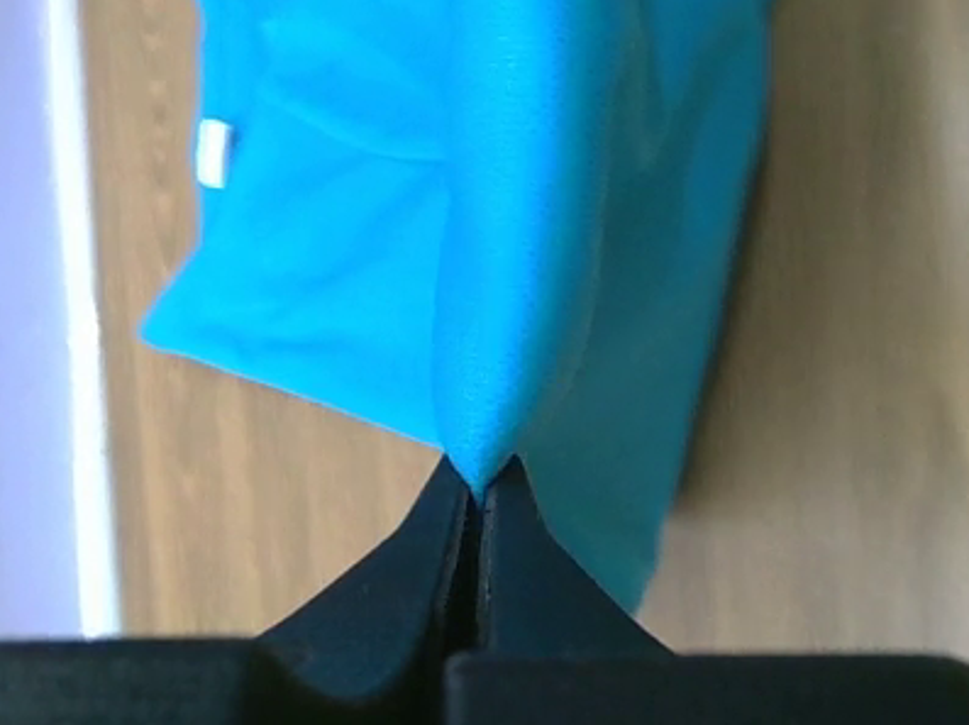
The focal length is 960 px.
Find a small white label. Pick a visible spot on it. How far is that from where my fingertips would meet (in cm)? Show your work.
Where the fingertips would meet: at (482, 476), depth ≈ 14.9 cm
Small white label: at (216, 152), depth ≈ 37.7 cm
Ahead = object depth - fingertip depth = 37.7 - 14.9 = 22.8 cm
Right of the fingertips ≈ -11.5 cm
Down from the fingertips ≈ -9.9 cm
Straight-line distance = √(ahead² + right² + down²) = √(22.8² + (-11.5)² + (-9.9)²) = 27.4 cm
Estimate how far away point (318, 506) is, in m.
0.375
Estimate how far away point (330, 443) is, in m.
0.369
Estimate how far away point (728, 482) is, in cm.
27.1
